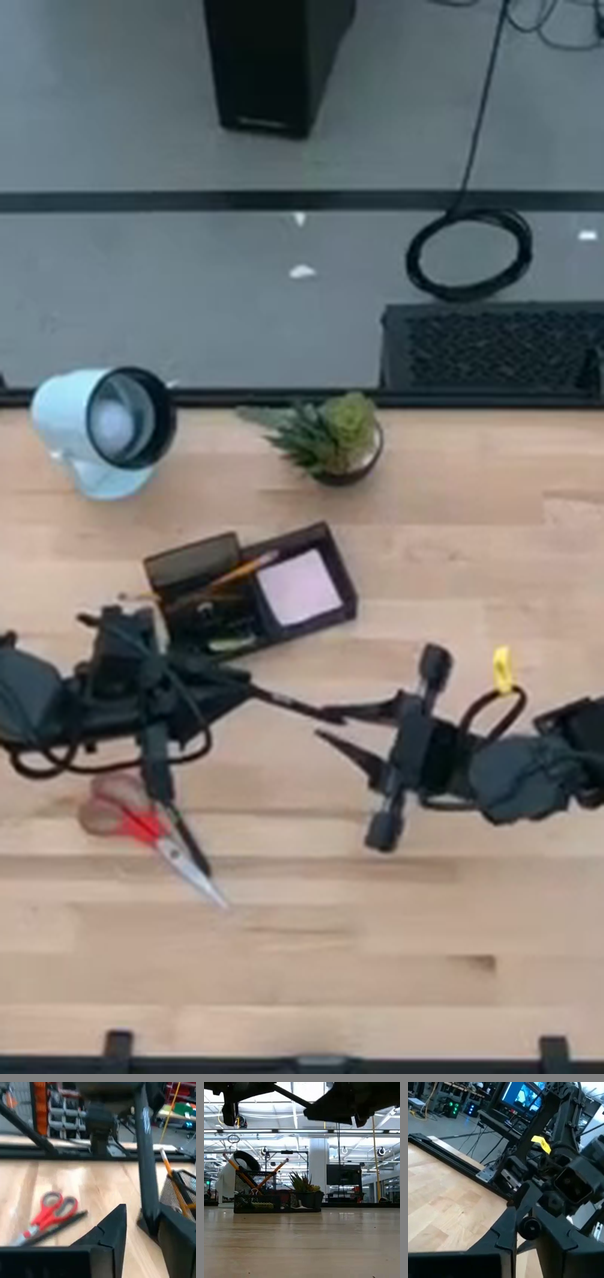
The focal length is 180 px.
Before grasping, in my camera's picture, do I need to go up or down to point straight at the black pen located at (145, 1158)? up
